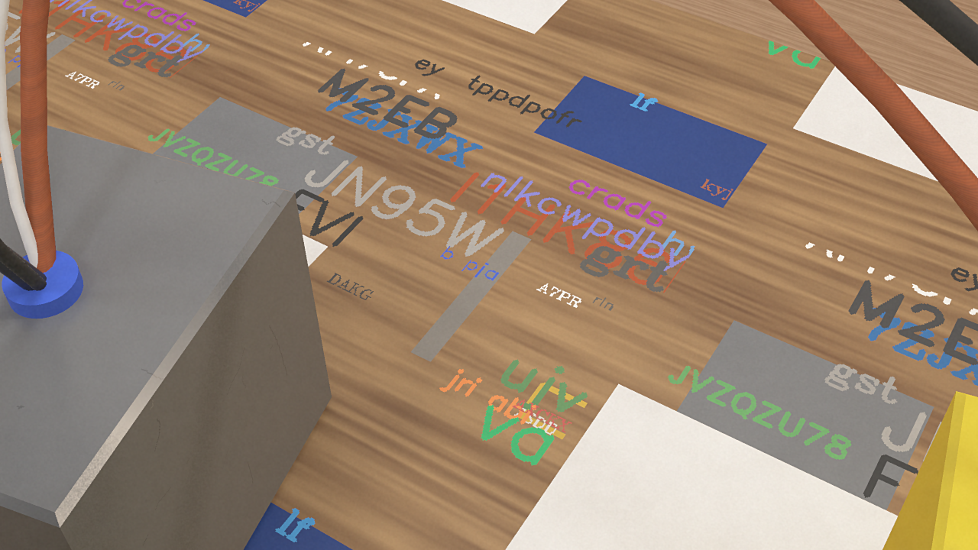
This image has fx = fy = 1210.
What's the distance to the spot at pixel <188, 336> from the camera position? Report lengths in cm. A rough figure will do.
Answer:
Approximately 29 cm
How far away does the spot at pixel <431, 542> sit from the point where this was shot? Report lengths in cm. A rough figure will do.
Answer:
Approximately 36 cm
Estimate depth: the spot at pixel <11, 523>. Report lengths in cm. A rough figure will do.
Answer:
Approximately 27 cm
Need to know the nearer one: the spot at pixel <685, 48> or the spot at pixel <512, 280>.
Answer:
The spot at pixel <512, 280>
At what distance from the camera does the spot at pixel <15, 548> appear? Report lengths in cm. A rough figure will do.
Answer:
Approximately 28 cm
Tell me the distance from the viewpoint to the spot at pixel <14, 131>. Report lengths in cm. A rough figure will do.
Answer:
Approximately 49 cm
